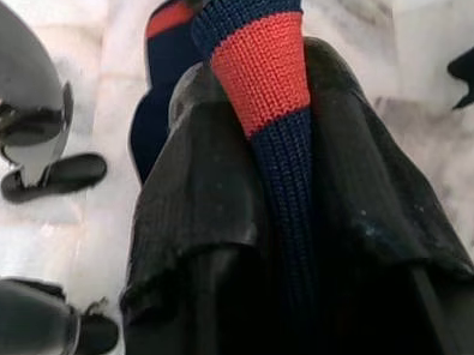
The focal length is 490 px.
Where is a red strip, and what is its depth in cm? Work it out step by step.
Pixel: (258, 64)
Endpoints: (248, 24), (292, 111)
Apparent span = sqrt((292 - 248)**2 + (111 - 24)**2) = 97 px
Real span ~ 1.3 cm
Distance from the camera = focal length * real span / apparent span = 490 * 1.3 / 97 = 6.6 cm
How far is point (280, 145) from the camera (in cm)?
6.1
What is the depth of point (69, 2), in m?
1.044
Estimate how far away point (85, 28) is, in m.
1.029
